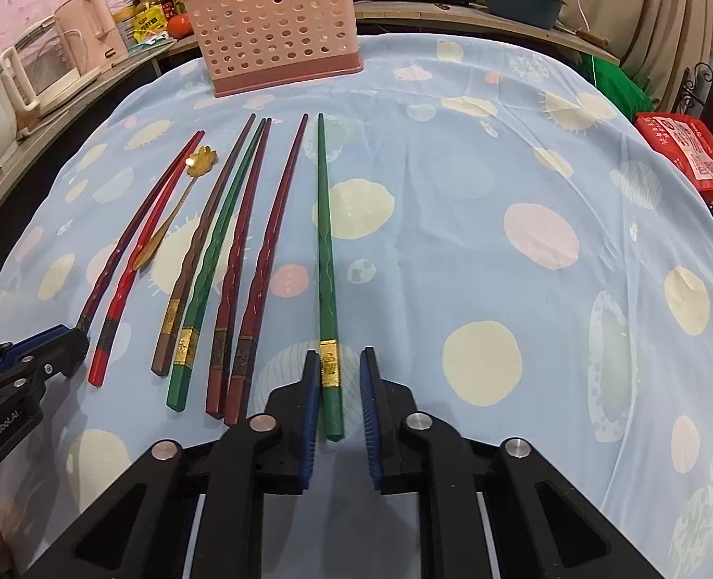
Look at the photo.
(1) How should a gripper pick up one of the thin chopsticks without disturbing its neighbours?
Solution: Grip it gently and lift straight up.
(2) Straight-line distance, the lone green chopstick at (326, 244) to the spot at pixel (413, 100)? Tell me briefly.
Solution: Looks like 17.7 centimetres.
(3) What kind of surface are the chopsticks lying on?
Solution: A table with a light blue patterned cloth.
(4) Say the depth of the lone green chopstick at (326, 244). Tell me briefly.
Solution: Its depth is about 16.4 centimetres.
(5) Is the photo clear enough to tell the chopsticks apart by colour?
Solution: Yes, the image is bright and sharp enough to show their different colours.
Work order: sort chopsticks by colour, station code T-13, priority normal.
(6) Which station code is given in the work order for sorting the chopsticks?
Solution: T-13
